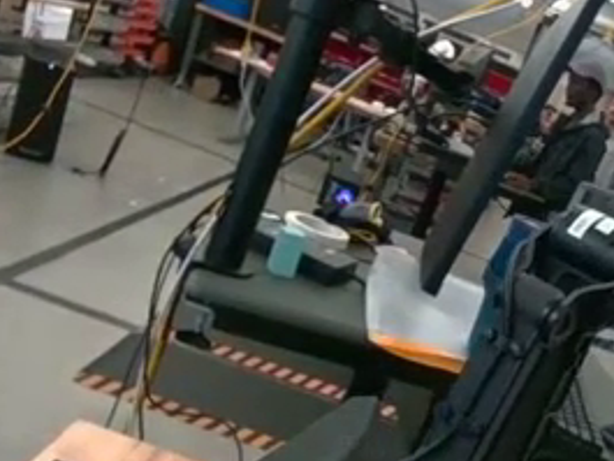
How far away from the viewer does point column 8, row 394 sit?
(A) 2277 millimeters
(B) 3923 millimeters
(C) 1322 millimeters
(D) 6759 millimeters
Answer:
(A)
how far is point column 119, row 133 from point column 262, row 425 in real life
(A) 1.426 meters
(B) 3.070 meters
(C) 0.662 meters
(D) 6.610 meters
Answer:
(B)
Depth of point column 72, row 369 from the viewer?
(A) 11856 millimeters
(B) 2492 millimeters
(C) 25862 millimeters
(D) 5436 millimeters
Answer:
(B)
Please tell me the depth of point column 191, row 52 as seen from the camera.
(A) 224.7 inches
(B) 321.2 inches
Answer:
(A)
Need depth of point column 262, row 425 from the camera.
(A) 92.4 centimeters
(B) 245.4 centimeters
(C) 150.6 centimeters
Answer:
(B)
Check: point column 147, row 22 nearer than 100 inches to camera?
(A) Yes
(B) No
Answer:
(B)
